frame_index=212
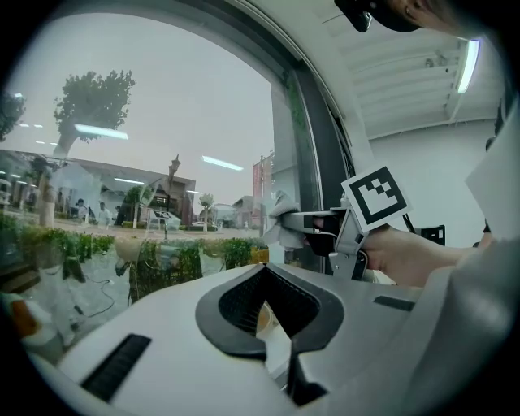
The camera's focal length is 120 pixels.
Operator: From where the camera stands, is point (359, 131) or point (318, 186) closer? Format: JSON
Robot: {"answer": "point (318, 186)"}
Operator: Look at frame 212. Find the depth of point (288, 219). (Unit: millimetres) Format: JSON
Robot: {"answer_mm": 193}
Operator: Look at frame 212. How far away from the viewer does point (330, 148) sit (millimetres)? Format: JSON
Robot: {"answer_mm": 504}
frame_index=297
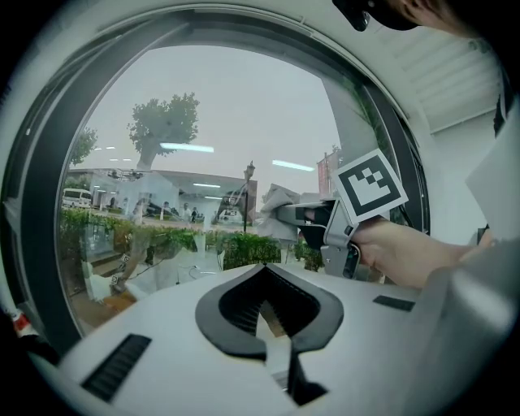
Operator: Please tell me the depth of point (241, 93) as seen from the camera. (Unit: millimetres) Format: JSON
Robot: {"answer_mm": 630}
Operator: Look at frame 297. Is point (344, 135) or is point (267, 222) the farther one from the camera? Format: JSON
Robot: {"answer": "point (344, 135)"}
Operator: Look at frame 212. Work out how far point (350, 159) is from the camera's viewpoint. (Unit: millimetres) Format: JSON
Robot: {"answer_mm": 1007}
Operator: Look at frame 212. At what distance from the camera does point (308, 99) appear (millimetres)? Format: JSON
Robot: {"answer_mm": 593}
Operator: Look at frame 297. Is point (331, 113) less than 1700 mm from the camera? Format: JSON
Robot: {"answer": true}
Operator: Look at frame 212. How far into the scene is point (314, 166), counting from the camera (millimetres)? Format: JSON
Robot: {"answer_mm": 547}
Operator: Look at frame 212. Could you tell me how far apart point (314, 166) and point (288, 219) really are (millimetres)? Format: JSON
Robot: {"answer_mm": 466}
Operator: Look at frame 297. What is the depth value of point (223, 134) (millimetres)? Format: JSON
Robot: {"answer_mm": 622}
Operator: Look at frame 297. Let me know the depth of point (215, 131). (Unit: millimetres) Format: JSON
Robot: {"answer_mm": 613}
